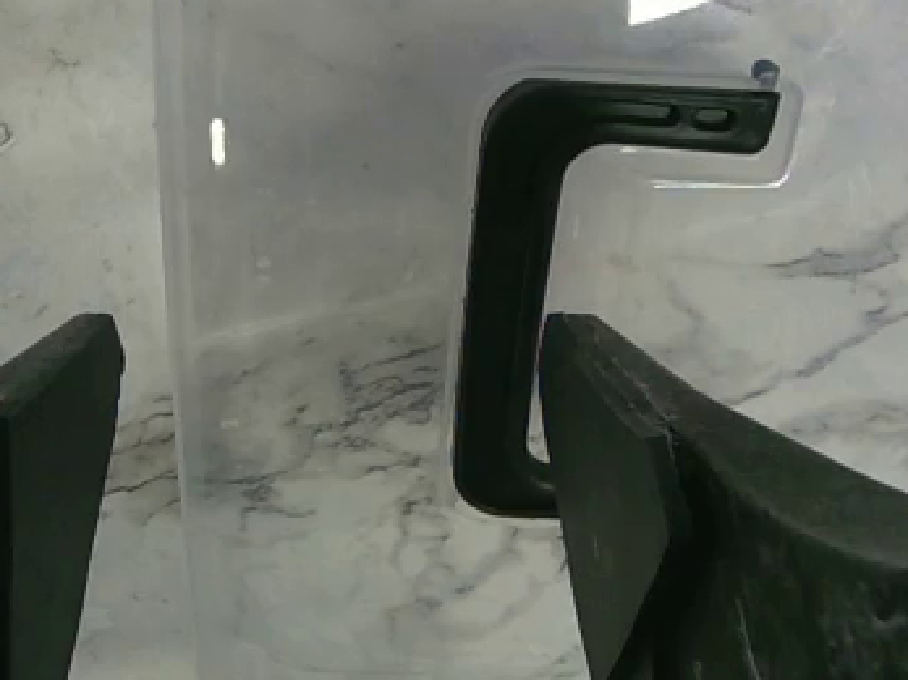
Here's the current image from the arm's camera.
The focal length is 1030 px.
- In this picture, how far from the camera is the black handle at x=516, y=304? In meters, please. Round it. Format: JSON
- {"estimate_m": 0.18}
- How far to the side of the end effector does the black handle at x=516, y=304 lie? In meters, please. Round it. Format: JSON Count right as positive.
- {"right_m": 0.03}
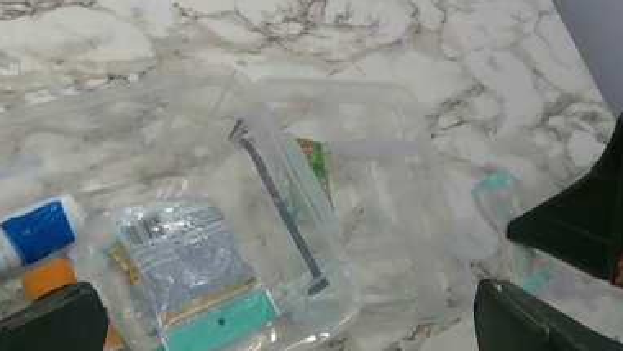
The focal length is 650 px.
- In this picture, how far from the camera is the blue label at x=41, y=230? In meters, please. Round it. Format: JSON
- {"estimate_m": 0.37}
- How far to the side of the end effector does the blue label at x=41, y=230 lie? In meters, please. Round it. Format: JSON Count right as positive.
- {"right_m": -0.15}
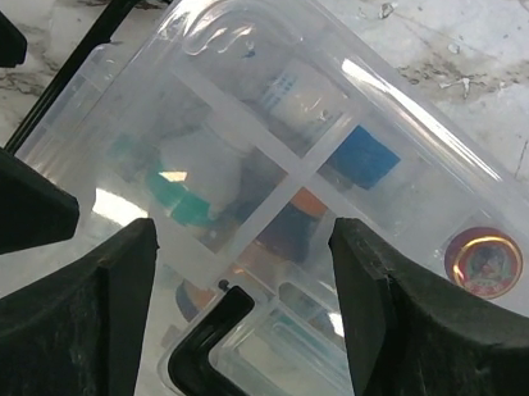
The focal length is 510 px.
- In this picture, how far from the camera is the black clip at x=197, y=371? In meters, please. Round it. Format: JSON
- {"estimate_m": 0.16}
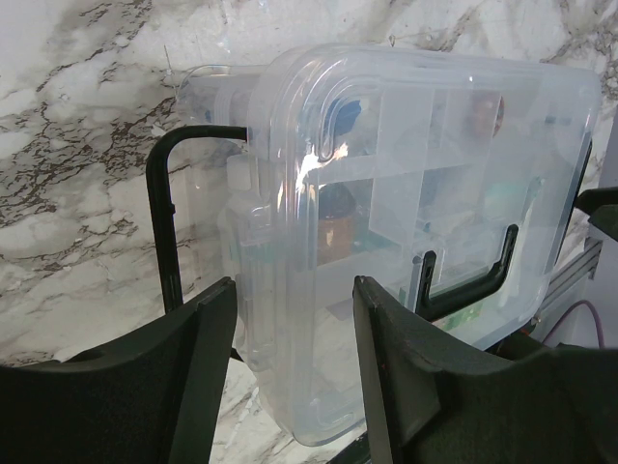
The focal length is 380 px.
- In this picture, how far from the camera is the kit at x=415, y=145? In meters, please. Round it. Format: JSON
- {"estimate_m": 0.14}
